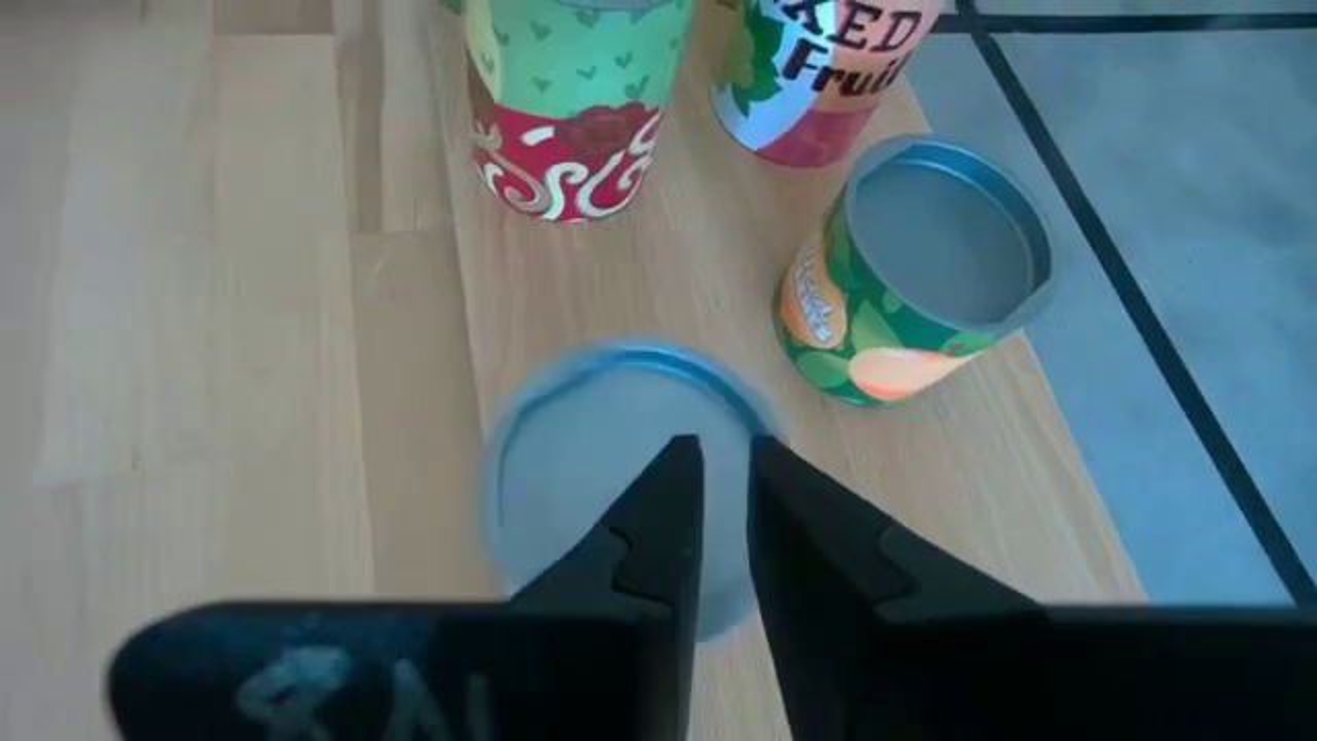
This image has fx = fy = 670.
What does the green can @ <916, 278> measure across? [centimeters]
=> 8.3 centimeters
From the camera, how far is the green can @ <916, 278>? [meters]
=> 0.178 meters
